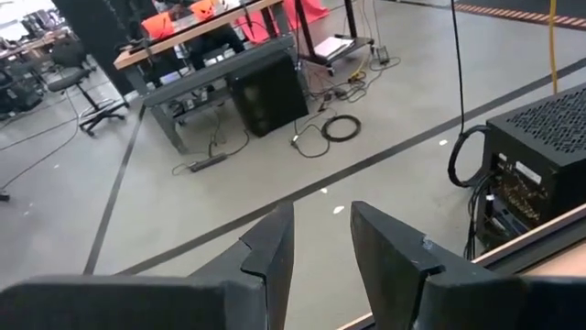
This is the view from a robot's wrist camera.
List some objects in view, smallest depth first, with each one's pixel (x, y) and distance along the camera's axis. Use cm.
- black computer case: [535, 154]; 69.9 cm
- coiled black cable: [463, 137]; 112.8 cm
- black computer case: [268, 94]; 214.7 cm
- black power strip: [198, 166]; 220.4 cm
- black metal cart: [359, 42]; 271.9 cm
- black office chair: [68, 54]; 341.9 cm
- wooden workbench: [50, 37]; 373.4 cm

